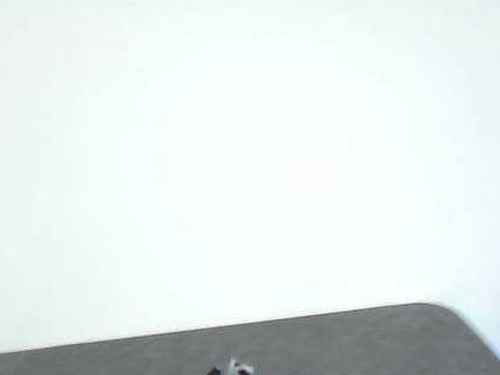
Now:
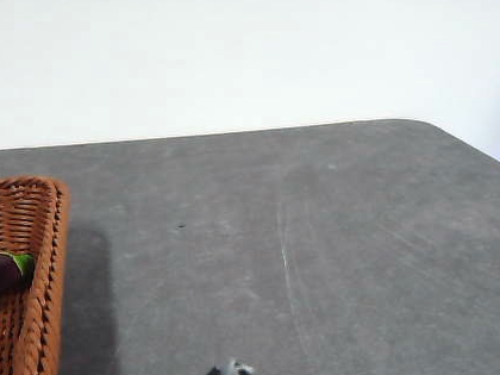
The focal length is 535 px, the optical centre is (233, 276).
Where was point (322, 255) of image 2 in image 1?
out of view
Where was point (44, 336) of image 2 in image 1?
out of view
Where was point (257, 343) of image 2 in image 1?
out of view
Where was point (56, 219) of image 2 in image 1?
out of view
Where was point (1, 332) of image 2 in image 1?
out of view
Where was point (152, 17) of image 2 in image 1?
[211, 238]
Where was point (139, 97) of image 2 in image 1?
[197, 297]
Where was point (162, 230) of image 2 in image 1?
out of view
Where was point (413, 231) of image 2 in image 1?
out of view
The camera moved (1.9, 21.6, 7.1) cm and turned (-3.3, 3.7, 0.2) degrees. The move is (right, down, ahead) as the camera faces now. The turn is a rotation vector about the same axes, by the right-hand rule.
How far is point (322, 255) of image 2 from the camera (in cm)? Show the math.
Match in image 1: out of view, so can't triangulate
Depth ≈ 44.5 cm
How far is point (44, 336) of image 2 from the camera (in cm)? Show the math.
Match in image 1: out of view, so can't triangulate
Depth ≈ 25.4 cm
